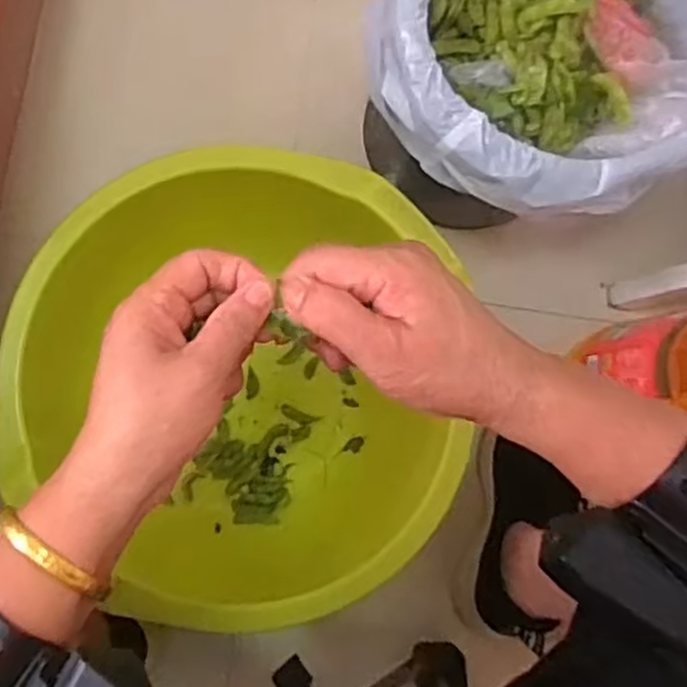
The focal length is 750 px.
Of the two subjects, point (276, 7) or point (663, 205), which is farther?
point (663, 205)

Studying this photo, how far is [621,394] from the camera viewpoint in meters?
0.357

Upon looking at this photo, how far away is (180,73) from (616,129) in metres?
0.487

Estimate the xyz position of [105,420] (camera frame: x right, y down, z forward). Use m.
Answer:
(-0.102, 0.031, 0.304)

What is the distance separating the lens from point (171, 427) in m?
0.305

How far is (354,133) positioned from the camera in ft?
2.848

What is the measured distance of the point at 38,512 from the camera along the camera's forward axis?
0.976 ft

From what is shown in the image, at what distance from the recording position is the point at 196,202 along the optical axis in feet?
2.122

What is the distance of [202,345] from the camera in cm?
31.8

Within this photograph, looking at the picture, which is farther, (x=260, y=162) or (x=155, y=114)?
(x=155, y=114)

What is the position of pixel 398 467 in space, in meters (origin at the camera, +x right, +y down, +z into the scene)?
(0.045, 0.123, 0.813)

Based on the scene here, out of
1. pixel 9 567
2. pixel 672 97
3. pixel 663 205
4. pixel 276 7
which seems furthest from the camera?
pixel 663 205

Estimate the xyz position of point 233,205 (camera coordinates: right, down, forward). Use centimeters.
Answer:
(-10.4, -12.5, 65.6)

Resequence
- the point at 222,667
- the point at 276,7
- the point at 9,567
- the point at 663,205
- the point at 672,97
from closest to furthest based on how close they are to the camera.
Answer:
the point at 9,567 < the point at 672,97 < the point at 222,667 < the point at 276,7 < the point at 663,205

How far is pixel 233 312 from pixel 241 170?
342mm

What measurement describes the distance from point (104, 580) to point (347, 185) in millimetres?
433

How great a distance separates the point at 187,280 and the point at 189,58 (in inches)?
24.86

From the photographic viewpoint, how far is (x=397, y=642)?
2.770ft

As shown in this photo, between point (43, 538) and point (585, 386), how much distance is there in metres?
0.239

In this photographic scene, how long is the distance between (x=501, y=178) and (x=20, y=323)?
0.407m

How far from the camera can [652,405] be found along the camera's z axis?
36.1 cm

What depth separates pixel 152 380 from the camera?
30.7cm
